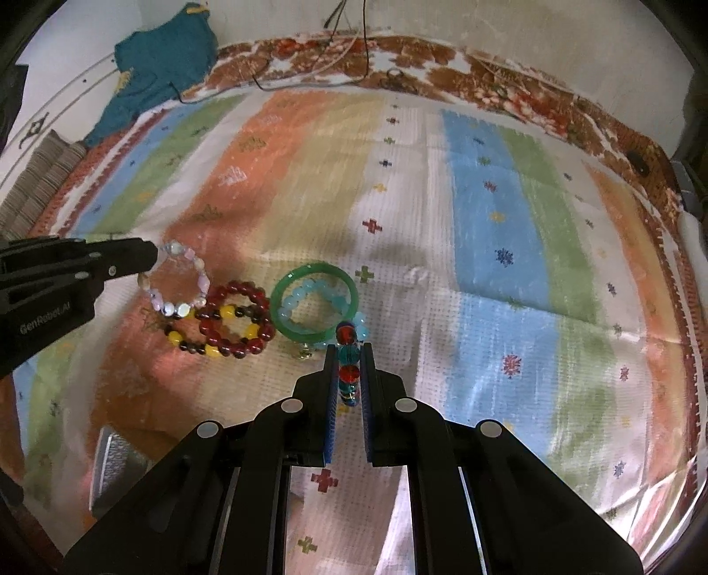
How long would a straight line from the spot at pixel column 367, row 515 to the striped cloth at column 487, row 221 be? ~303 millimetres.
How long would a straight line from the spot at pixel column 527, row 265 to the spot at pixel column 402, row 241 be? ~139 millimetres.
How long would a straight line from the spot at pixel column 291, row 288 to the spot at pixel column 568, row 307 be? ~285 millimetres.
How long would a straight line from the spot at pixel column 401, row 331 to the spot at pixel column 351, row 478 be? ~120 millimetres.
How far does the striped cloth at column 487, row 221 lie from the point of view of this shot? ~272 millimetres.
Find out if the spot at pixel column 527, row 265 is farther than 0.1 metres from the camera Yep.
